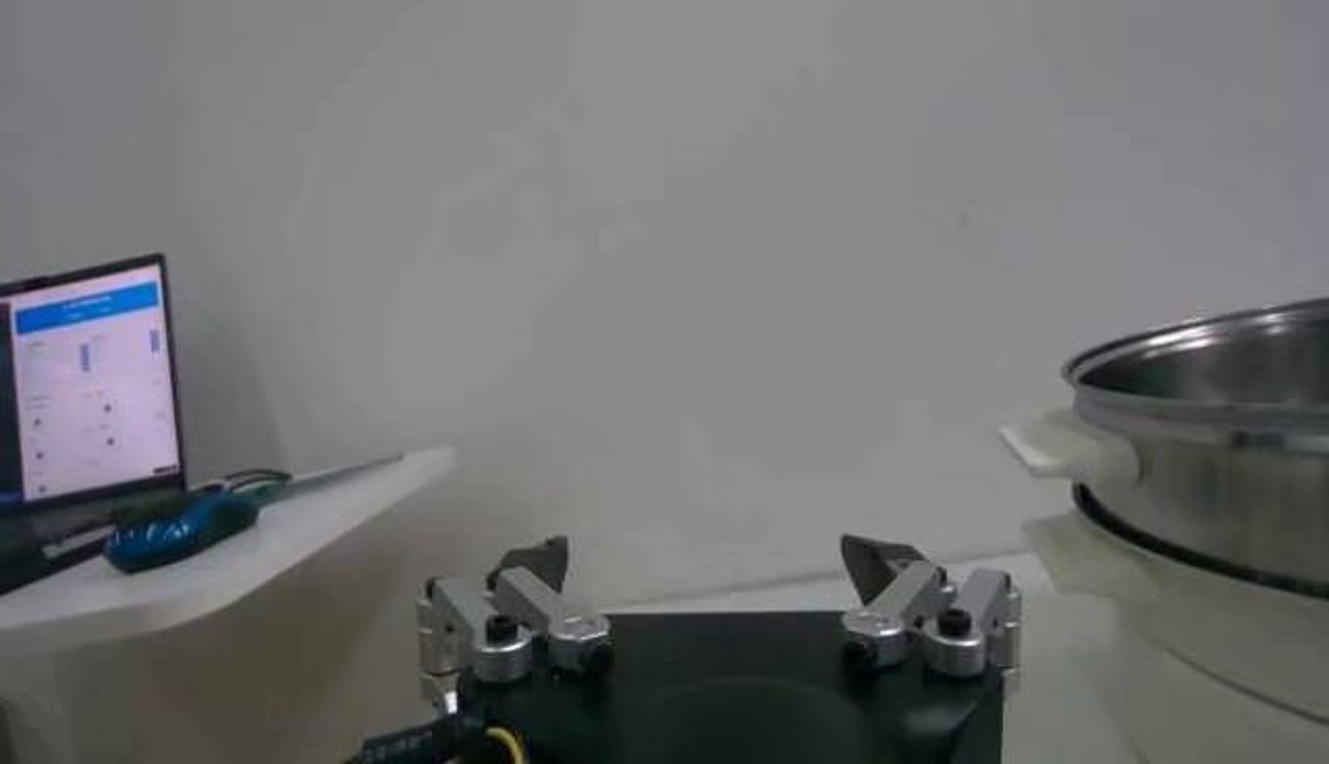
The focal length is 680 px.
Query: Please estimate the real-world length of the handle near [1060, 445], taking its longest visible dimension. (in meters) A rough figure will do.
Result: about 0.07 m
